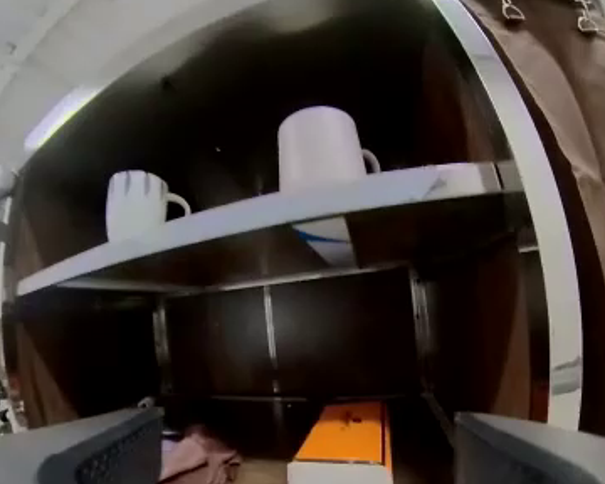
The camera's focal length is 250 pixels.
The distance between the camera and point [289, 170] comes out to 22.8 cm.
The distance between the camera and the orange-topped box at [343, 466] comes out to 13.9 cm.
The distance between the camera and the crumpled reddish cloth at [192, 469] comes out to 22.0 cm.
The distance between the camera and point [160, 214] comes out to 29.9 cm.
